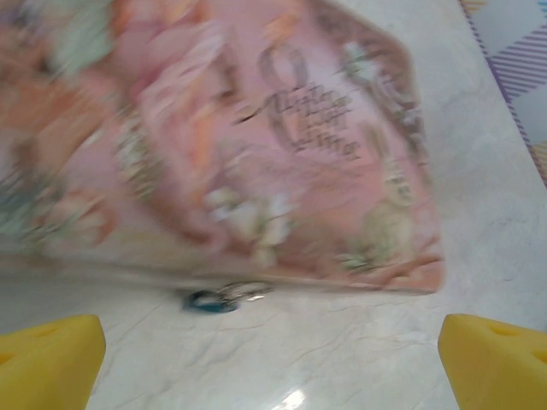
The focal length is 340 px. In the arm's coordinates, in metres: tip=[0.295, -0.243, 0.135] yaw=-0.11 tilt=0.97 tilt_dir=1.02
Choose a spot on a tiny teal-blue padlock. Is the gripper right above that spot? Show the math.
Tiny teal-blue padlock: at (209, 300)
Going straight down, the gripper lands at: (159, 338)
Offset right in the image ≈ 0.022 m
Offset up in the image ≈ 0.021 m
Image right, in the arm's axes = (cos(yaw), sin(yaw)) = (cos(-0.11), sin(-0.11)) = (0.994, -0.110)
Image up, in the arm's axes = (-sin(yaw), cos(yaw)) = (0.110, 0.994)
Move = offset right · image right + offset up · image up = 0.022 · (0.994, -0.110) + 0.021 · (0.110, 0.994) = (0.024, 0.018) m
Goal = tip + move = (0.295, -0.243) + (0.024, 0.018) = (0.319, -0.225) m
Length of the move = √(0.024² + 0.018²) = 0.030 m
Lined up (within 0.02 m)? 0.030 ≥ 0.02, so no
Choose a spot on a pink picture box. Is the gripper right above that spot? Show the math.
Pink picture box: at (256, 128)
Going straight down, the gripper lands at: (159, 338)
Offset right in the image ≈ 0.009 m
Offset up in the image ≈ 0.086 m
Image right, in the arm's axes = (cos(yaw), sin(yaw)) = (cos(-0.11), sin(-0.11)) = (0.994, -0.110)
Image up, in the arm's axes = (-sin(yaw), cos(yaw)) = (0.110, 0.994)
Move = offset right · image right + offset up · image up = 0.009 · (0.994, -0.110) + 0.086 · (0.110, 0.994) = (0.018, 0.084) m
Goal = tip + move = (0.295, -0.243) + (0.018, 0.084) = (0.313, -0.159) m
Length of the move = √(0.018² + 0.084²) = 0.086 m
Lined up (within 0.02 m)? 0.086 ≥ 0.02, so no
